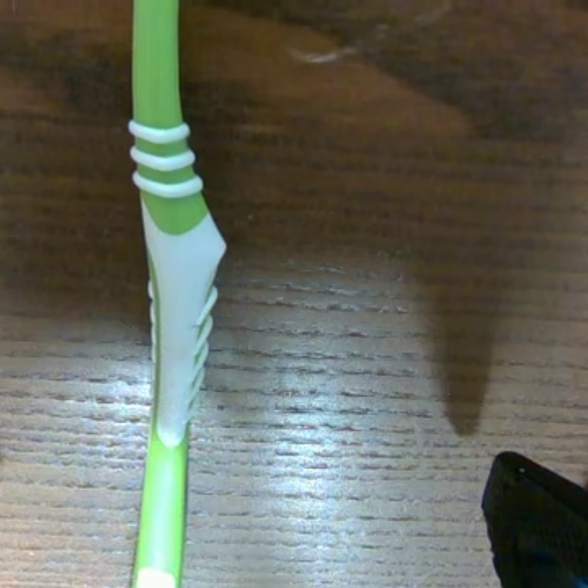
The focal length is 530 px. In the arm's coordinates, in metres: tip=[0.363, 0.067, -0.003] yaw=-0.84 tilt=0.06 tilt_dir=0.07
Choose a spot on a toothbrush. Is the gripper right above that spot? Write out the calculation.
Toothbrush: at (182, 237)
Spot straight below the gripper: (214, 448)
Error right in the image ≈ -0.005 m
Error up in the image ≈ 0.046 m
Image right, in the arm's axes = (cos(yaw), sin(yaw)) = (cos(-0.84), sin(-0.84)) = (0.667, -0.745)
Image up, in the arm's axes = (-sin(yaw), cos(yaw)) = (0.745, 0.667)
Move = error right × image right + error up × image up = -0.005 × (0.667, -0.745) + 0.046 × (0.745, 0.667) = (0.031, 0.034) m
Goal = tip + move = (0.363, 0.067) + (0.031, 0.034) = (0.394, 0.101) m
Length of the move = √(0.031² + 0.034²) = 0.046 m
Lined up (within 0.02 m)? 0.046 ≥ 0.02, so no
